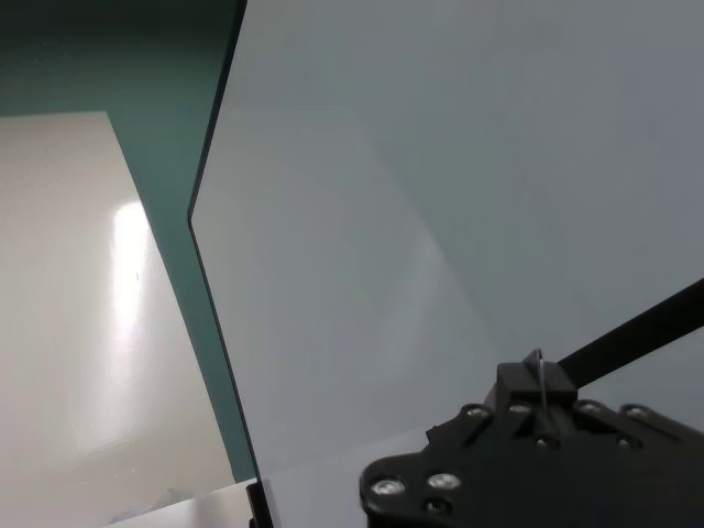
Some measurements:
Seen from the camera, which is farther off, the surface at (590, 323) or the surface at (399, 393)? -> The surface at (399, 393).
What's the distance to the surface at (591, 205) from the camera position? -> 295 mm.
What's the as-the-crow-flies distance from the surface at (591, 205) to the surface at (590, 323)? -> 55 mm.
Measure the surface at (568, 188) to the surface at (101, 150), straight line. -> 1529 mm.
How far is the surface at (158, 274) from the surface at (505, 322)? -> 1213 mm.
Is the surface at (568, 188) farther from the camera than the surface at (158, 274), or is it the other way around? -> The surface at (158, 274).
